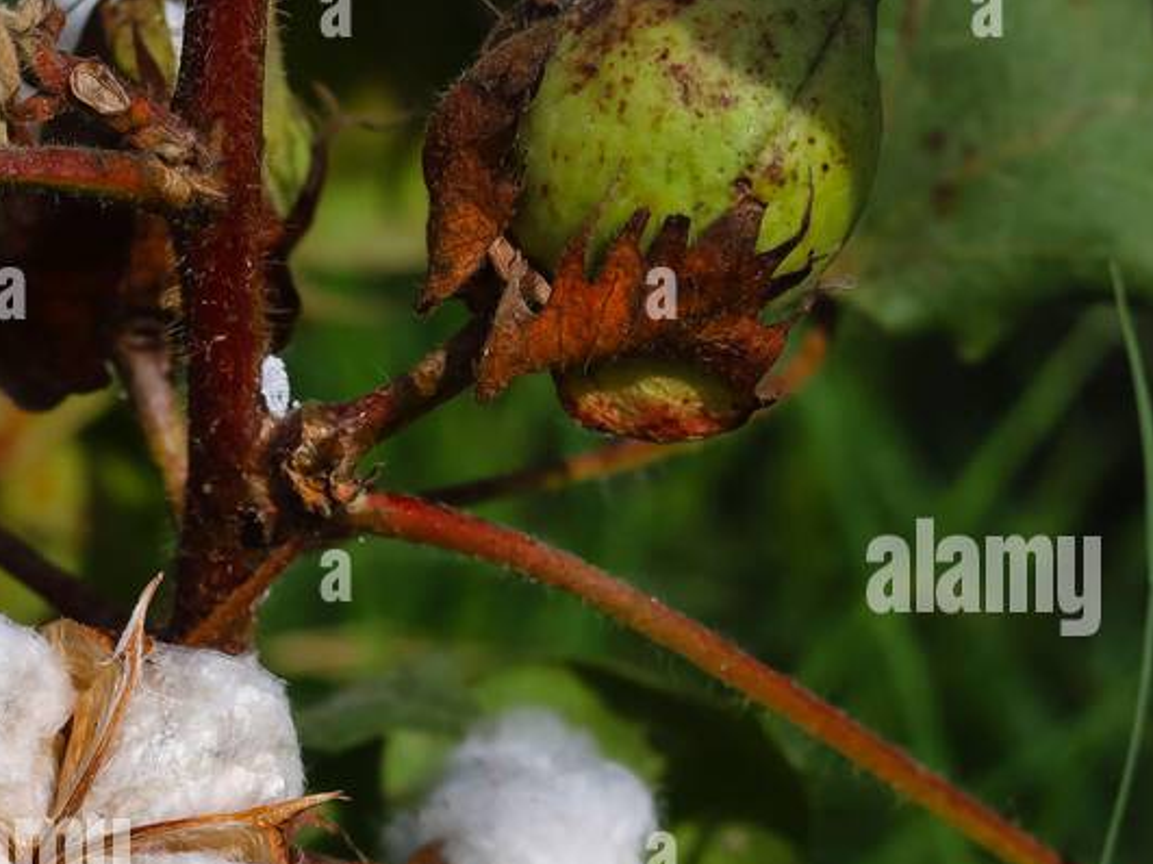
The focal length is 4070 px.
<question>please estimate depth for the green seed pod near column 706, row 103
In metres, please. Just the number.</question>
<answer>0.443</answer>
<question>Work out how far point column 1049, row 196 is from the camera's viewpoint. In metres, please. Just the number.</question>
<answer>0.584</answer>
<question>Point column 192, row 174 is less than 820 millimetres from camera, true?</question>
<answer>yep</answer>
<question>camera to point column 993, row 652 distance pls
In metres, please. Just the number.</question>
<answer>0.802</answer>
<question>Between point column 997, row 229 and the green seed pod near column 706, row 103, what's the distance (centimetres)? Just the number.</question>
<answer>15.9</answer>
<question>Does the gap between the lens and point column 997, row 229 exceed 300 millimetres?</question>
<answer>yep</answer>
